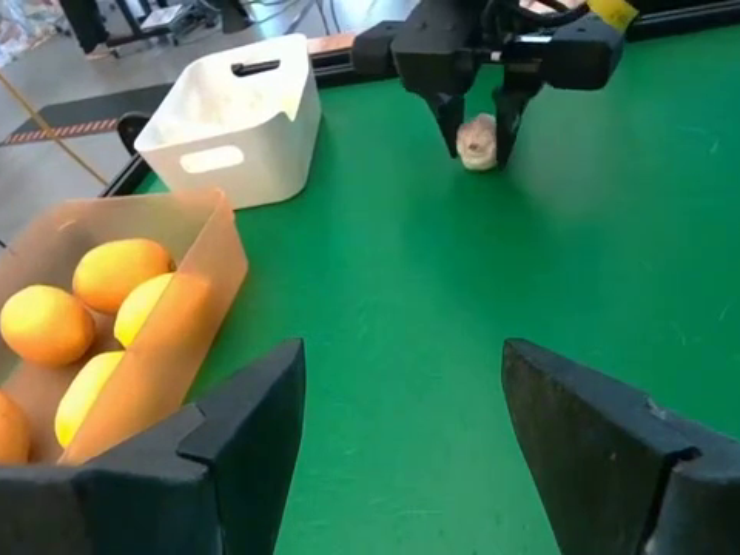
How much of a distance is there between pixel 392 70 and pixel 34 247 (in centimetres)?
32.8

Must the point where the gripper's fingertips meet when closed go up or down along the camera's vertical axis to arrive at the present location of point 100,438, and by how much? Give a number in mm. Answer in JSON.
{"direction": "down", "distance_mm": 64}

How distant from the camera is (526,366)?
0.095m

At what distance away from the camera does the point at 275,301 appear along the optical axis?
37.2cm

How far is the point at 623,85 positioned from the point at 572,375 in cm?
46.6

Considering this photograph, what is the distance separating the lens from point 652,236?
32.8 centimetres

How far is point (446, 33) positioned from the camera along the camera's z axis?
0.304 meters

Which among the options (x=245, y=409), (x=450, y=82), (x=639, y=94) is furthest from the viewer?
(x=639, y=94)

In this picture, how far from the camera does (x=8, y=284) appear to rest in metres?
0.389

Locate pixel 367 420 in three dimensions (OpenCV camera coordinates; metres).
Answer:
(-0.001, 0.081, 0.284)

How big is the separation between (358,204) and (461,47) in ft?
0.553

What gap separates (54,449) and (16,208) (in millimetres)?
3001

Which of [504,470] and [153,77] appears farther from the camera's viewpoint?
[153,77]

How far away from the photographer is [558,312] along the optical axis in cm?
30.4

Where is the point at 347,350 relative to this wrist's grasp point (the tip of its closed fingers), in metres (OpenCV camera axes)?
(-0.022, 0.027, 0.213)

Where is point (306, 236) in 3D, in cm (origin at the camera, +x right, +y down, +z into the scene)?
(-5.3, -3.4, 41.8)

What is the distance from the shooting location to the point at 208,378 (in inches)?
13.16

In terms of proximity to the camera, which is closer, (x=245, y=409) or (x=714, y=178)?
(x=245, y=409)

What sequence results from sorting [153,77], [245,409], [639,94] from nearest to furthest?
[245,409], [639,94], [153,77]

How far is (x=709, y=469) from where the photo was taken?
5.7 centimetres

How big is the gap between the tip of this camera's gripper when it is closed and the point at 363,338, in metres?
0.219

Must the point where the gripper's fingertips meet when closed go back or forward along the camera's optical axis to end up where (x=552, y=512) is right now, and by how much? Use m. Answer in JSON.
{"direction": "back", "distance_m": 0.023}

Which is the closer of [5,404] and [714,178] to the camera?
[5,404]

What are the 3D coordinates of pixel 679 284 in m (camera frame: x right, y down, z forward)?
(0.183, 0.004, 0.297)

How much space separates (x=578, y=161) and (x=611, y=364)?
193mm

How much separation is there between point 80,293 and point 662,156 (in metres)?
0.450

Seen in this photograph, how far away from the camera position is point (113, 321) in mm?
389
